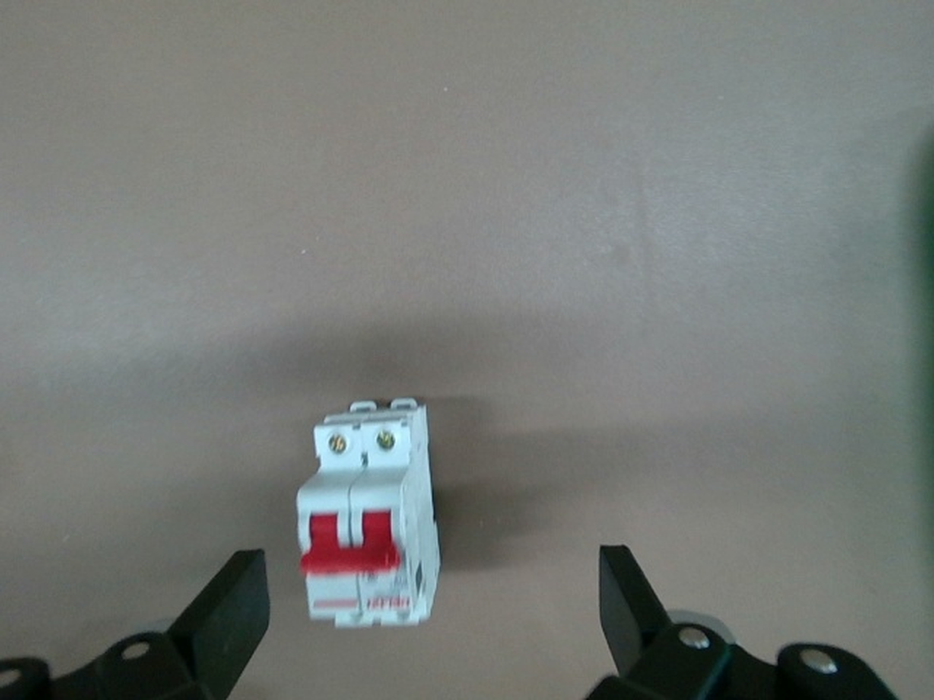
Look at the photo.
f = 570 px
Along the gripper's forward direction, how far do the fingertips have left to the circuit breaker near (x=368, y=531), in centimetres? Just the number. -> 2.2
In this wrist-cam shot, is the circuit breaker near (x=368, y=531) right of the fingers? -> No.
